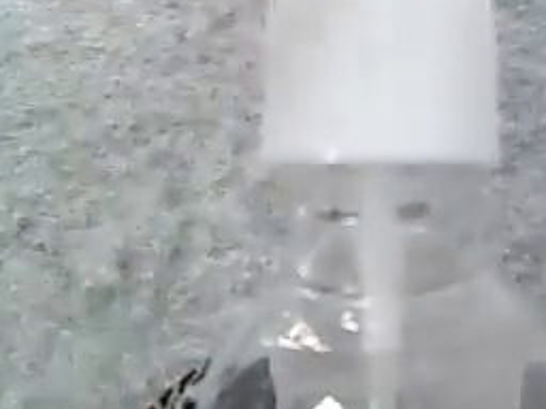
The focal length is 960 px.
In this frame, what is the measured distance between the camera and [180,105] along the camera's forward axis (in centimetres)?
32.3

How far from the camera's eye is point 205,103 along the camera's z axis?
12.66 inches

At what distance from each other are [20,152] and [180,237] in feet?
0.215

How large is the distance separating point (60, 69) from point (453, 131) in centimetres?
25.3

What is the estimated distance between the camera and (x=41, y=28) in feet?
1.171

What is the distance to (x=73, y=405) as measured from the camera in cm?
26.3

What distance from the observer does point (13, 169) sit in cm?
31.9

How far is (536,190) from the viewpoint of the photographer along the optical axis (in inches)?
10.85

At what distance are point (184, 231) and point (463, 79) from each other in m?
0.189

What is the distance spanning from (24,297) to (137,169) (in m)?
0.051

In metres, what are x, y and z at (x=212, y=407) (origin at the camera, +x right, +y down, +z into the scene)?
(-0.007, 0.023, 0.114)

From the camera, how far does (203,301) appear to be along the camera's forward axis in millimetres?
275

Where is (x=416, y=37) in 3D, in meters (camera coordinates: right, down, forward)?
(0.016, -0.019, 0.109)

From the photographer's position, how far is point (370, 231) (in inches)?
4.44

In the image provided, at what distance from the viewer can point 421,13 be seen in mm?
110

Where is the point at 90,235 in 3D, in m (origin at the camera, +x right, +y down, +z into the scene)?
(-0.052, 0.009, 0.297)
